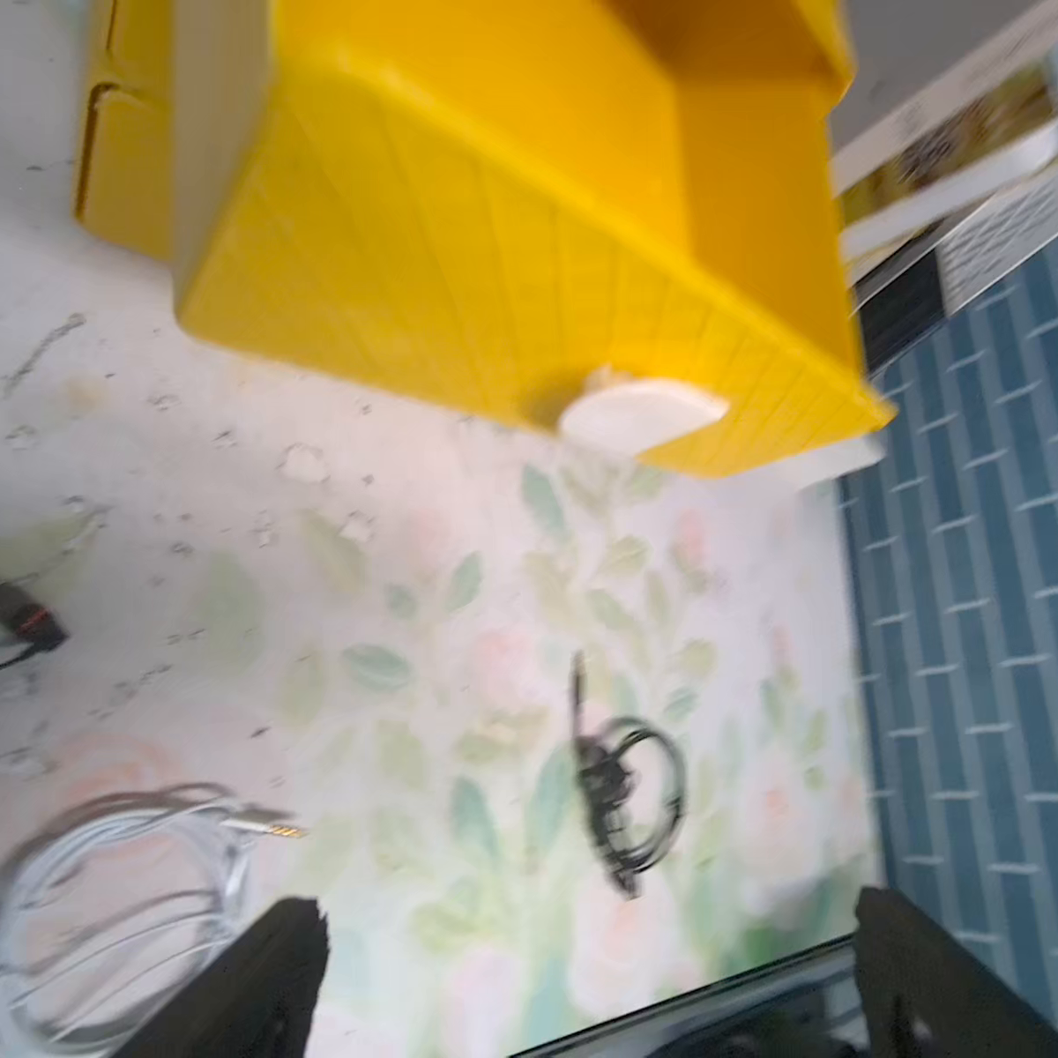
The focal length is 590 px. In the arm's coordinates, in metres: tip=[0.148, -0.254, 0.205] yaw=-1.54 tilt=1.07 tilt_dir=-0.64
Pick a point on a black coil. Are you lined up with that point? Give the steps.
Black coil: at (623, 796)
Where the gripper would land if it went straight down: (192, 823)
Error right in the image ≈ 0.230 m
Error up in the image ≈ -0.003 m
Image right, in the arm's axes = (cos(yaw), sin(yaw)) = (cos(-1.54), sin(-1.54)) = (0.031, -1.000)
Image up, in the arm's axes = (-sin(yaw), cos(yaw)) = (1.000, 0.031)
Move = error right × image right + error up × image up = 0.230 × (0.031, -1.000) + (-0.003) × (1.000, 0.031) = (0.004, -0.230) m
Target = tip + move = (0.148, -0.254) + (0.004, -0.230) = (0.152, -0.484) m
Length of the move = √(0.004² + (-0.230)²) = 0.230 m
Lined up (within 0.02 m)? 0.230 ≥ 0.02, so no
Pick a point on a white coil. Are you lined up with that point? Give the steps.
White coil: at (115, 880)
Where the gripper would land if it went straight down: (192, 823)
Error right in the image ≈ -0.019 m
Error up in the image ≈ -0.015 m
Image right, in the arm's axes = (cos(yaw), sin(yaw)) = (cos(-1.54), sin(-1.54)) = (0.031, -1.000)
Image up, in the arm's axes = (-sin(yaw), cos(yaw)) = (1.000, 0.031)
Move = error right × image right + error up × image up = -0.019 × (0.031, -1.000) + (-0.015) × (1.000, 0.031) = (-0.016, 0.019) m
Target = tip + move = (0.148, -0.254) + (-0.016, 0.019) = (0.132, -0.235) m
Length of the move = √((-0.016)² + 0.019²) = 0.025 m
Lined up (within 0.02 m)? 0.025 ≥ 0.02, so no
